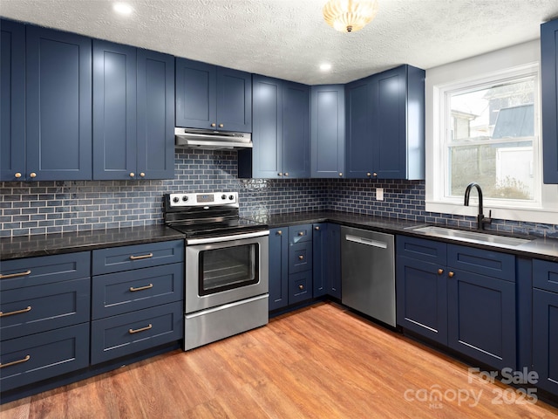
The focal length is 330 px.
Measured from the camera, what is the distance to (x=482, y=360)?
7.64ft

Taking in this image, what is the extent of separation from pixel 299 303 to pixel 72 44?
9.74ft

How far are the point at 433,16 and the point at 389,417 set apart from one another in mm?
2495

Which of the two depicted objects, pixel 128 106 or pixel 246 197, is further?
pixel 246 197

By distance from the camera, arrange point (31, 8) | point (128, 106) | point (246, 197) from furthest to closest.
1. point (246, 197)
2. point (128, 106)
3. point (31, 8)

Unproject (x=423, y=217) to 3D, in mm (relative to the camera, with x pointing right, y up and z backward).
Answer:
(1442, -83, -3316)

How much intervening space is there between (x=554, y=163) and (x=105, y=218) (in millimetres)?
3400

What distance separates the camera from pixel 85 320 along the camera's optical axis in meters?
2.25

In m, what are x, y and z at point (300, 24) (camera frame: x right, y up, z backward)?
(0.15, 1.26, -2.27)

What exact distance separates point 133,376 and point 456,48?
11.5ft

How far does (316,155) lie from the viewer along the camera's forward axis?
3764 millimetres

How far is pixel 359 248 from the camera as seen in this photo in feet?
10.6

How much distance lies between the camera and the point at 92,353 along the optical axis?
229 centimetres

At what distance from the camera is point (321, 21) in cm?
222

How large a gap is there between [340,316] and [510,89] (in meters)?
2.50

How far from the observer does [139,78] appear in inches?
105

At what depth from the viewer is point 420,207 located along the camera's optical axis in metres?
3.34

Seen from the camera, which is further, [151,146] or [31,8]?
[151,146]

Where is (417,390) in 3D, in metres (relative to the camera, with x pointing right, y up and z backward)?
(0.90, -1.18, -2.16)

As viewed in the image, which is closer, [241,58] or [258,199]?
[241,58]

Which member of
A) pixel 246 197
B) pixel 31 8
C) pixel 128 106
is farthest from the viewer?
pixel 246 197

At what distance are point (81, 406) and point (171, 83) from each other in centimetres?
243

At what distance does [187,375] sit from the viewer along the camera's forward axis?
92.0 inches
